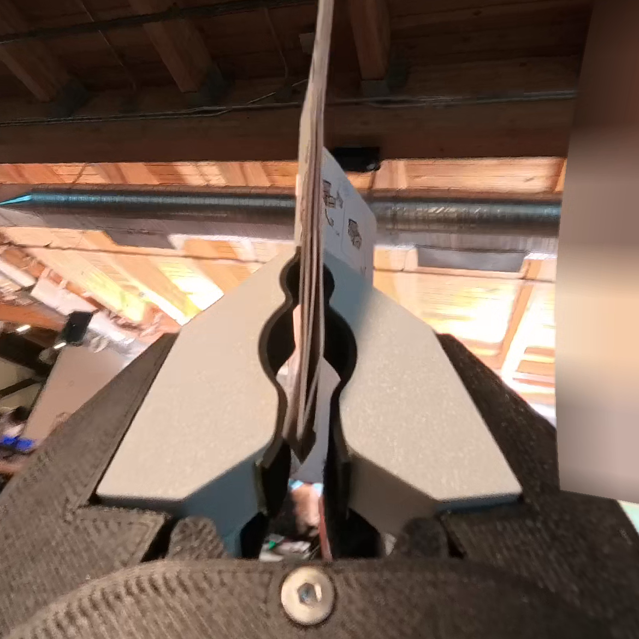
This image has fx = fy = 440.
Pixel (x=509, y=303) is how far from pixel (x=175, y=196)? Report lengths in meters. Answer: It's about 3.65 m.
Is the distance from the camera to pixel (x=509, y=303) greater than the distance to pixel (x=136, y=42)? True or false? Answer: true
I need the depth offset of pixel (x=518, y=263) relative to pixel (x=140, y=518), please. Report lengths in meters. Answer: It's 2.78 m farther away.
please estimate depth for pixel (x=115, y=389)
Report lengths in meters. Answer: Maybe 0.08 m.
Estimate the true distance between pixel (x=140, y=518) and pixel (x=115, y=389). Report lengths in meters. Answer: Estimated: 0.03 m.
